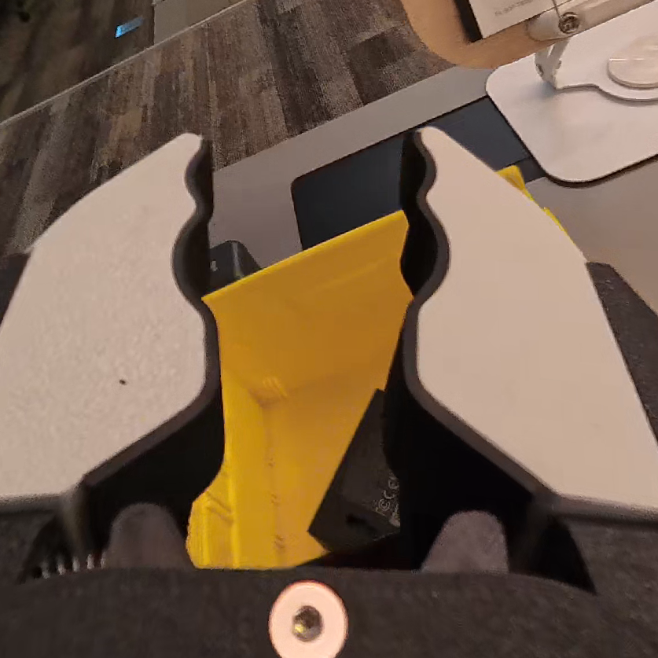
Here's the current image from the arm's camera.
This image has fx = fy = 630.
depth reading for the yellow bin at column 296, row 341 ... 39.5cm.
the point at column 4, row 141 depth (from camera) ... 270.5cm.
depth separation the point at column 646, row 257 to the point at column 215, row 2 ... 230.7cm.
point-to-point distance the yellow bin at column 296, row 341–the point at column 4, row 141 ... 285.9cm.
lens-to-point at column 23, row 531 distance ... 6.4cm.
the point at column 406, row 343 depth estimate ... 8.1cm.
measured depth of the point at column 620, row 426 ... 7.5cm.
